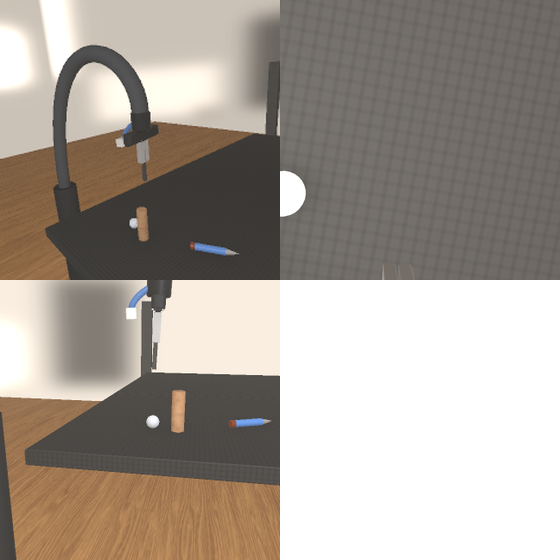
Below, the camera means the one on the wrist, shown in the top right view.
* **required TCP move to reach the ball:** Left by 2 inches; up by 0 inches; forward by 4 inches.
